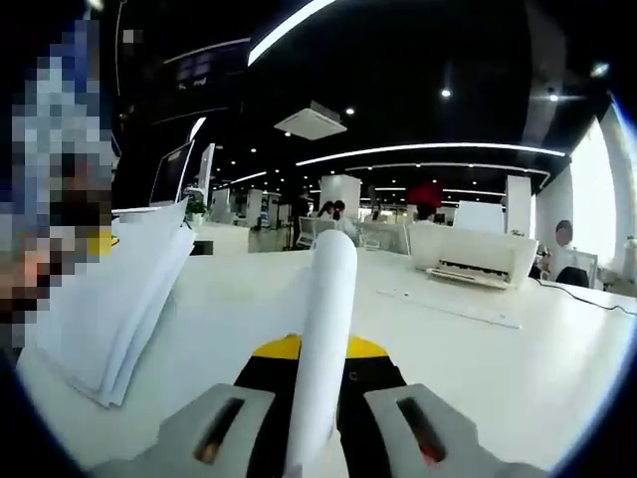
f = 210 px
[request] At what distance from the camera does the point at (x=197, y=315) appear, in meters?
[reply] Estimated at 0.223 meters.
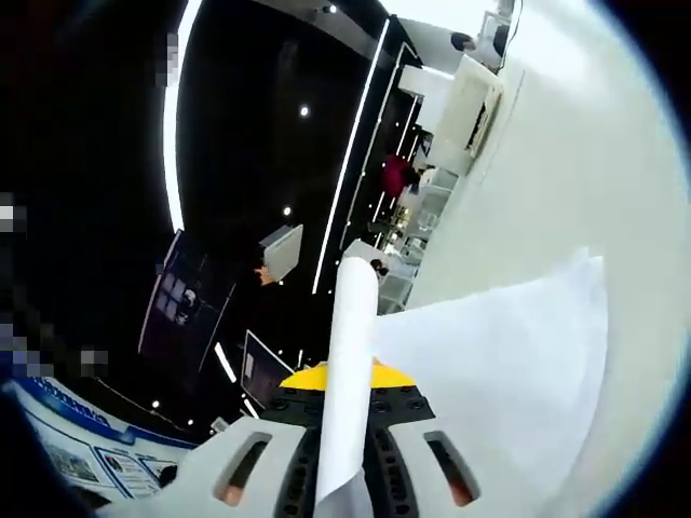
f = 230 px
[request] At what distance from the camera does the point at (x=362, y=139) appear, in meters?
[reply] Estimated at 4.649 meters.
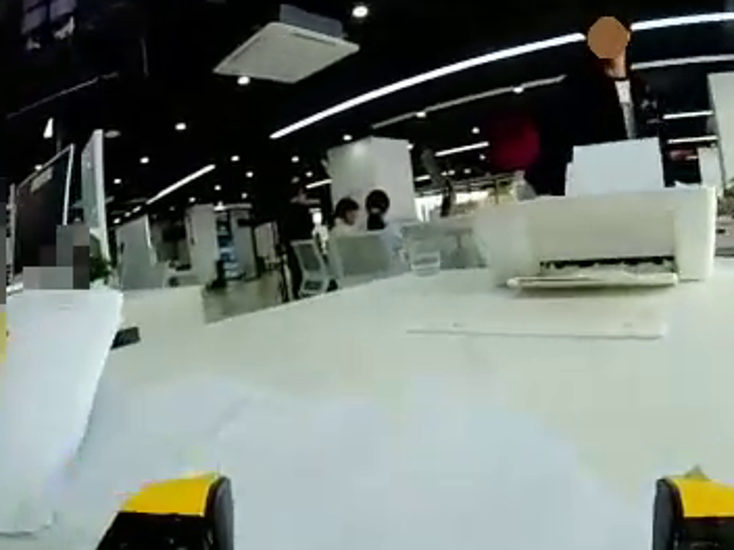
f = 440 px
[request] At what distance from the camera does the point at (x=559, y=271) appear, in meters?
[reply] Estimated at 0.686 meters.
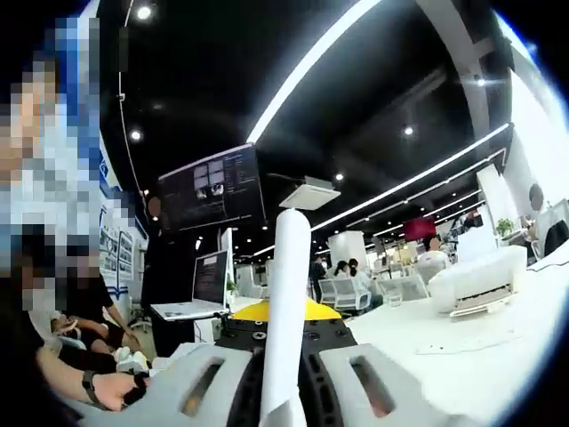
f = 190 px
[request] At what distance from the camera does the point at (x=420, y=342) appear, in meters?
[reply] Estimated at 0.314 meters.
